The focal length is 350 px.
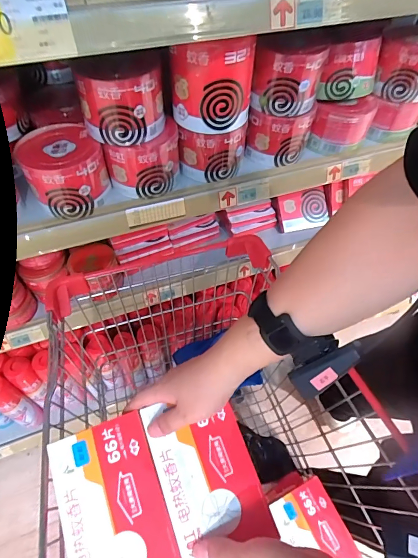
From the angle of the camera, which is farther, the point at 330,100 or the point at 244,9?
the point at 330,100

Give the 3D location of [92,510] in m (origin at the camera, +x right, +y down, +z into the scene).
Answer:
(-0.124, 0.247, 0.376)

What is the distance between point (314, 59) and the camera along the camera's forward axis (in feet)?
1.896

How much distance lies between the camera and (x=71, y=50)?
0.408 m

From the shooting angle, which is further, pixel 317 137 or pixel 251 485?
pixel 317 137

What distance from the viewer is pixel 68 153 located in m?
0.573

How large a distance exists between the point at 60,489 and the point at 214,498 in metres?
0.169

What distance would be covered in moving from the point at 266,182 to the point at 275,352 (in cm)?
46.4

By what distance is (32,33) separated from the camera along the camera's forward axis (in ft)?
1.282

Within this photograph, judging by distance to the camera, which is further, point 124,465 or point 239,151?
point 239,151

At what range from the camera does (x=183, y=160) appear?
68.6cm

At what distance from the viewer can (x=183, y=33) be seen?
17.20 inches

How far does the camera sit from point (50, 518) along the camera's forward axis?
0.390m

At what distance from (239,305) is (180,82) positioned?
1.939 ft

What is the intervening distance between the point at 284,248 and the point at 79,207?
0.553 metres

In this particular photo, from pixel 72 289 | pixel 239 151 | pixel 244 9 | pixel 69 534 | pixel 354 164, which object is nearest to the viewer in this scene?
pixel 69 534

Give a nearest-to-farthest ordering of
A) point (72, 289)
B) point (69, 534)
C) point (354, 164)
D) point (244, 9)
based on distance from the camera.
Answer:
1. point (69, 534)
2. point (244, 9)
3. point (72, 289)
4. point (354, 164)

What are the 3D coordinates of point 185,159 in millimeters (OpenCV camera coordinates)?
(-44, -228, 669)

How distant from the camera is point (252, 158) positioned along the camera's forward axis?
0.727m

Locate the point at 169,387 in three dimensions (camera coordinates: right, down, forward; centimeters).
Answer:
(-4.3, 12.0, 38.7)

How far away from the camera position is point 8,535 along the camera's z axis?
1013 mm

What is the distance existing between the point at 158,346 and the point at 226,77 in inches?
22.64

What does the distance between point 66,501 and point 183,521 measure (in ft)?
0.415
